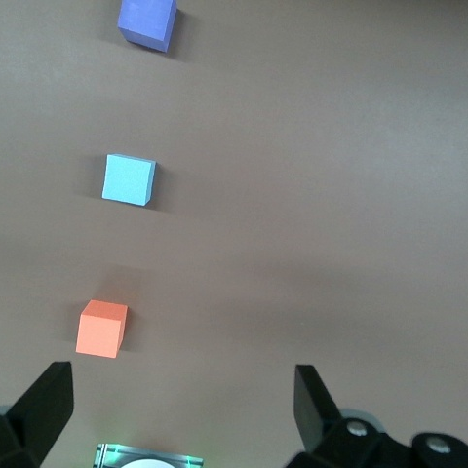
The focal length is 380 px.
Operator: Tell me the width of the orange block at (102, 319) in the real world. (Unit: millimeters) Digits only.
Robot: 65
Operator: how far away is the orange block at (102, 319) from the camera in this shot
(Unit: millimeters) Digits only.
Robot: 556
